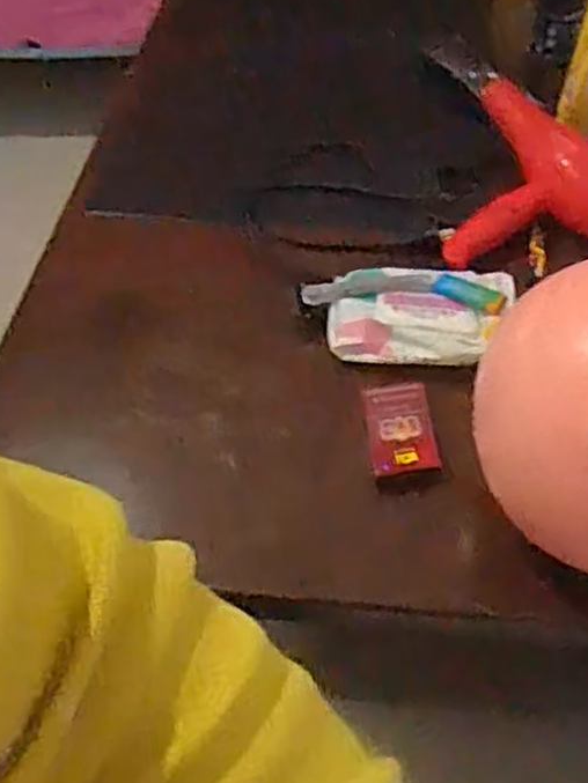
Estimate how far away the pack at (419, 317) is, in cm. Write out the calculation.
Edges: (297, 297), (513, 302)
Real size ≈ 20.9 cm
Size in pixels = √((513 − 297)² + (302 − 297)²) = 216 px
Focal length ≈ 860 px
Depth = focal length × real size / size in pixels = 860 × 20.9 / 216 = 83.2 cm
